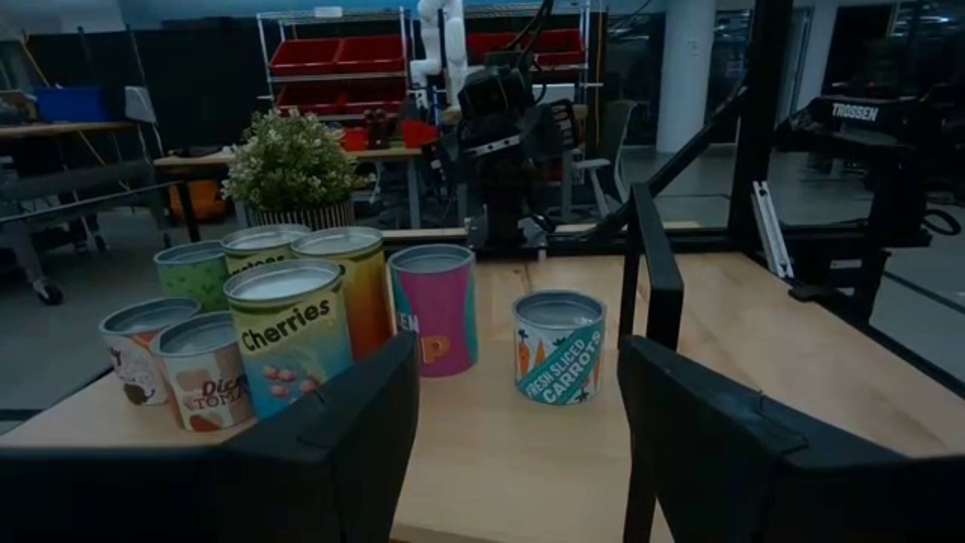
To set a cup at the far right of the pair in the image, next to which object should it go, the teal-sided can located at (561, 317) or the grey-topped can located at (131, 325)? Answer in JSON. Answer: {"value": "the teal-sided can"}
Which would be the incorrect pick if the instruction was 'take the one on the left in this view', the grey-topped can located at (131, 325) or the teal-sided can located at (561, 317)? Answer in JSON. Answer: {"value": "the teal-sided can"}
